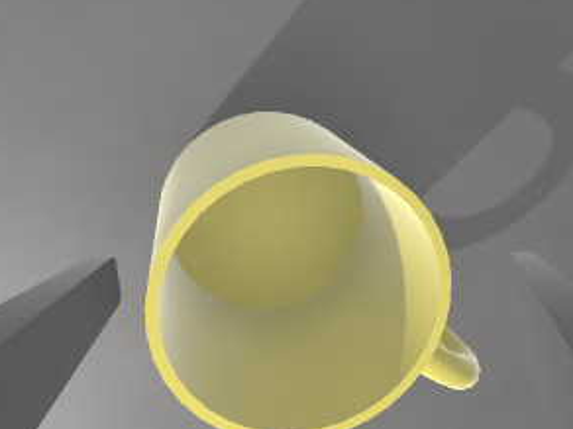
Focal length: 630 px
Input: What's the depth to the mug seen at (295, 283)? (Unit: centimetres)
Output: about 24.1 cm
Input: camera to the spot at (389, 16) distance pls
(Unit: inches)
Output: about 8.7 in
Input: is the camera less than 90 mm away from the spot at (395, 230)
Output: no
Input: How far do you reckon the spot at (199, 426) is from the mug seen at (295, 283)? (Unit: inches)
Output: about 2.7 in
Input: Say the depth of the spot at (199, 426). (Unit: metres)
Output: about 0.256 m
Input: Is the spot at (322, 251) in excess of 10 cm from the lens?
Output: yes
